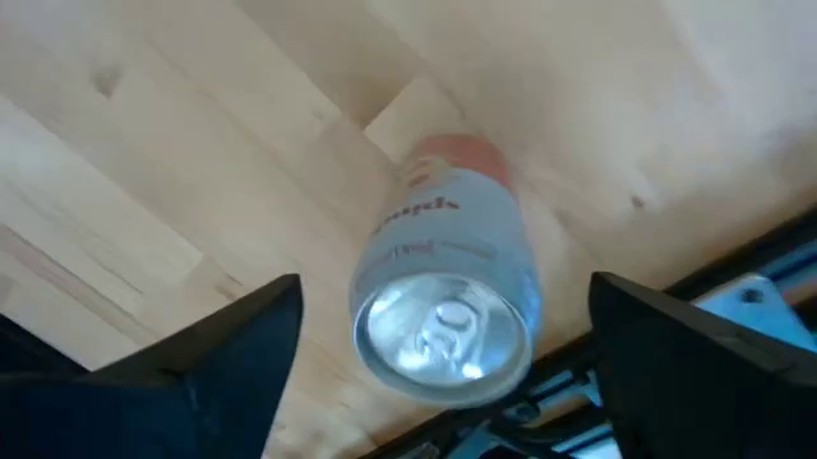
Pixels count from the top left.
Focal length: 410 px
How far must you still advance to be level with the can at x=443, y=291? ~11 millimetres
